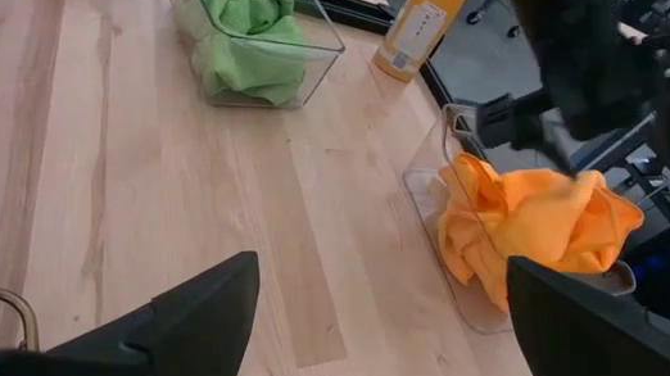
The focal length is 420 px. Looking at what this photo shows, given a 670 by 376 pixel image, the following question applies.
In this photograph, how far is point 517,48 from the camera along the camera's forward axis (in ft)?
11.720

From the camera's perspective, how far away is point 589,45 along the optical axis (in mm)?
277

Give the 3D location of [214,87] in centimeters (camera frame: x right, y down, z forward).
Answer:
(-13.1, -10.9, 46.0)

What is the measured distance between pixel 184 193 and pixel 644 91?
0.383 meters

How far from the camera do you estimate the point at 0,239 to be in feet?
0.988

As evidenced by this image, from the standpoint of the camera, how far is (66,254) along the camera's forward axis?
313 millimetres

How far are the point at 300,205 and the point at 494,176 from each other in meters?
0.201

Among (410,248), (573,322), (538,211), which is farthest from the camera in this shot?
(410,248)

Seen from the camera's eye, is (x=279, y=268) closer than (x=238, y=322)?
No

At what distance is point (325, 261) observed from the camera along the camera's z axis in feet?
1.323

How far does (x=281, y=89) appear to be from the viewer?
1.619ft

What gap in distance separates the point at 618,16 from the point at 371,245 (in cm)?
28.6

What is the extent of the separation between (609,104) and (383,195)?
0.268 m

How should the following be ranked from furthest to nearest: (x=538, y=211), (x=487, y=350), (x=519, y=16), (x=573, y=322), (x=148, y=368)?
(x=487, y=350) > (x=538, y=211) > (x=519, y=16) > (x=573, y=322) > (x=148, y=368)

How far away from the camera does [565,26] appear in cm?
28.2

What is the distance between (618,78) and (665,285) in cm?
220.6

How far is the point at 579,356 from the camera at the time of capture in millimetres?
76

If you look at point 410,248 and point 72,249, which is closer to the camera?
point 72,249

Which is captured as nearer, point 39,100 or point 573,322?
point 573,322

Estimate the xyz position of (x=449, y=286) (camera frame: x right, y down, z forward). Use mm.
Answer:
(126, 108, 448)

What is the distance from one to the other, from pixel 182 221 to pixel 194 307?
317mm

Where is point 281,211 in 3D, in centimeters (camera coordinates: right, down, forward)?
(-5.3, 2.4, 42.1)

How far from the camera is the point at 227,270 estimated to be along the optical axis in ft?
0.299
